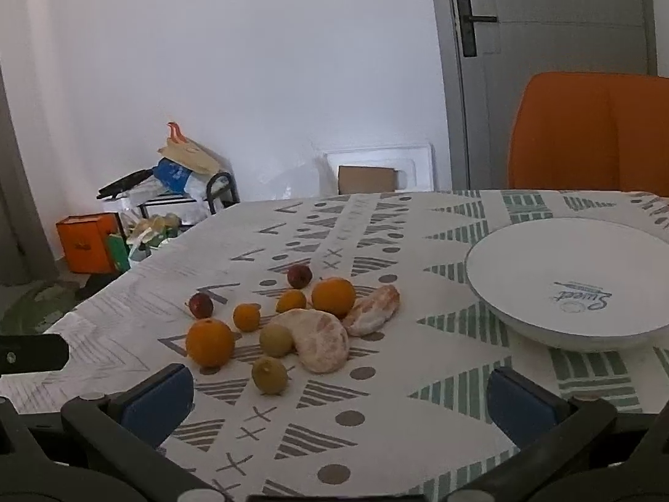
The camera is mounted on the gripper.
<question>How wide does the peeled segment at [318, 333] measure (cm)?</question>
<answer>4.1</answer>
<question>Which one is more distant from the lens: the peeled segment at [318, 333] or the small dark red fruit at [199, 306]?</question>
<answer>small dark red fruit</answer>
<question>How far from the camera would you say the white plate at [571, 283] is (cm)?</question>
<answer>37.9</answer>
